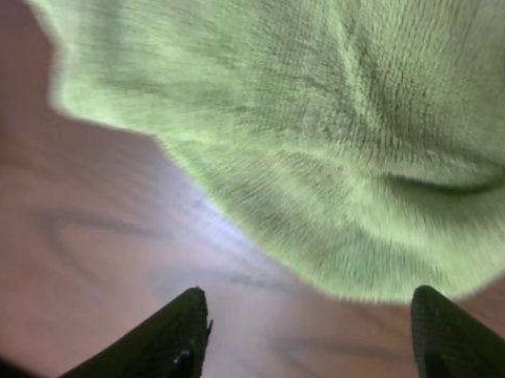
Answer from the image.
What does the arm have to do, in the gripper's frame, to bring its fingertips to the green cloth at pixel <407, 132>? 49mm to the right; 27mm up; 90mm forward.
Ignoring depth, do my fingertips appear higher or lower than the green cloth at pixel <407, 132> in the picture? Lower.
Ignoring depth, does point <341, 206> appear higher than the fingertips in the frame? Yes.
